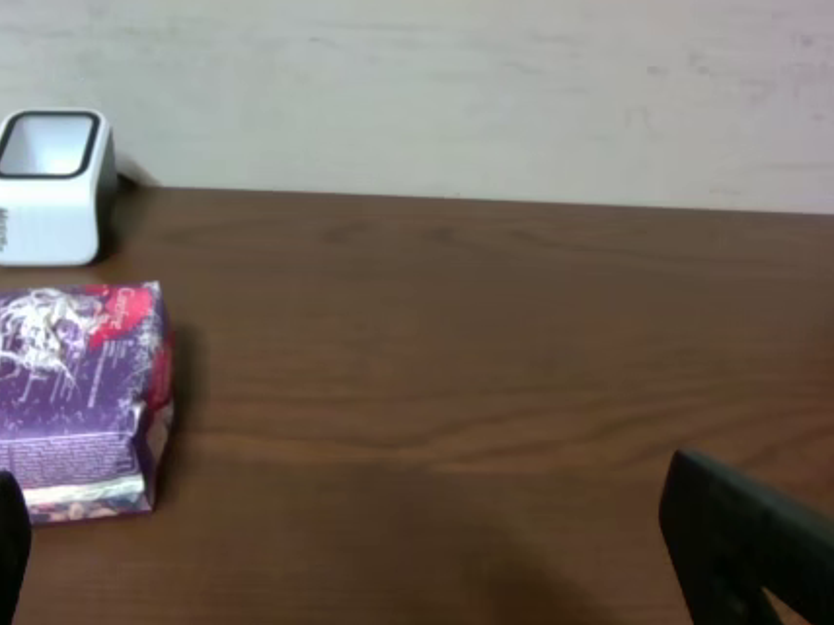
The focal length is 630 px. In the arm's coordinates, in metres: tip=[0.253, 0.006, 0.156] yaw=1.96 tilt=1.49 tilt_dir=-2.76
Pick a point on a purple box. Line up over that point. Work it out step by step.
Purple box: at (30, 396)
Where the gripper would land: below the picture
Error right in the picture ≈ -0.126 m
Error up in the picture ≈ 0.146 m
Picture right, in the arm's axes = (cos(yaw), sin(yaw)) = (cos(1.96), sin(1.96)) = (-0.379, 0.925)
Picture up, in the arm's axes = (-sin(yaw), cos(yaw)) = (-0.925, -0.379)
Move = error right · picture right + error up · picture up = -0.126 · (-0.379, 0.925) + 0.146 · (-0.925, -0.379) = (-0.087, -0.172) m
New position = tip + move = (0.253, 0.006) + (-0.087, -0.172) = (0.166, -0.166) m
Distance to move = √((-0.087)² + (-0.172)²) = 0.193 m
Lined up before the move (within 0.02 m)? 0.193 ≥ 0.02, so no
